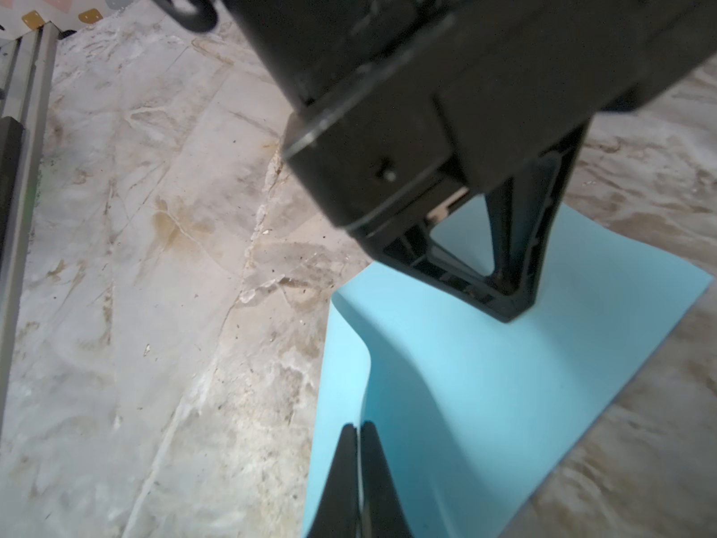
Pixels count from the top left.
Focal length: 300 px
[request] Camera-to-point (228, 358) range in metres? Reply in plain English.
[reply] Roughly 0.141 meters.
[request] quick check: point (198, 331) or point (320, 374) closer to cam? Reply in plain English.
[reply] Point (320, 374) is nearer.
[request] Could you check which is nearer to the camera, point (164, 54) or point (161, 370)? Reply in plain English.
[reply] Point (161, 370) is closer.
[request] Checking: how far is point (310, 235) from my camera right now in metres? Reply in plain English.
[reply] It's roughly 0.162 meters from the lens.
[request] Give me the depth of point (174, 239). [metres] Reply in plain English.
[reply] It's roughly 0.181 meters from the lens.
